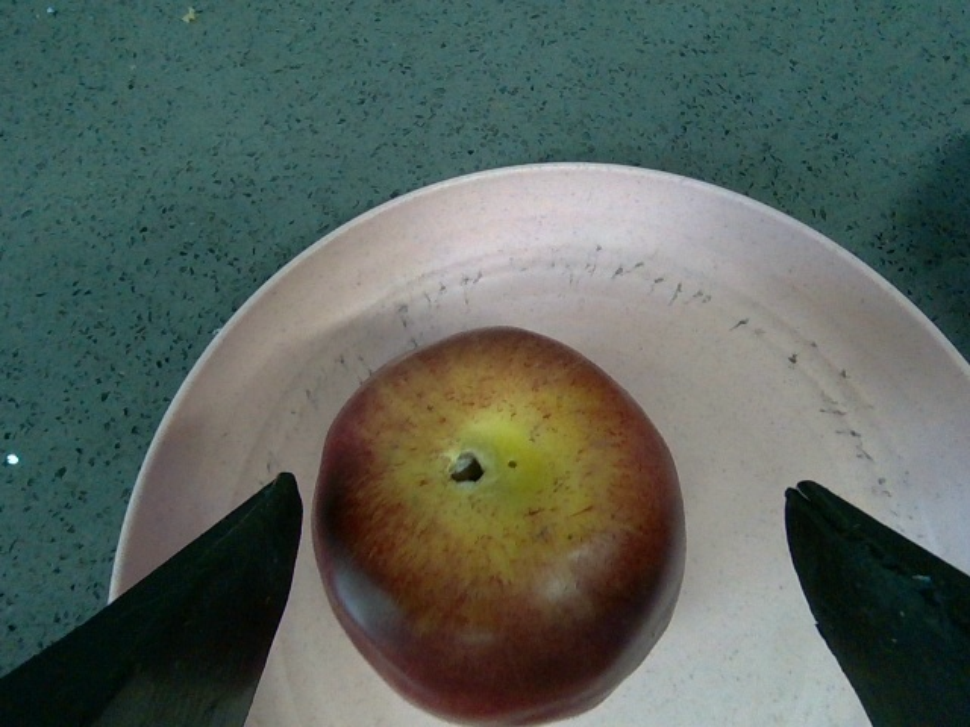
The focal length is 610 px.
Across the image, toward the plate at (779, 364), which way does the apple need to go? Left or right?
Right
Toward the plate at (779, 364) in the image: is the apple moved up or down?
Up
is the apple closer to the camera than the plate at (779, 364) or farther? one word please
Closer
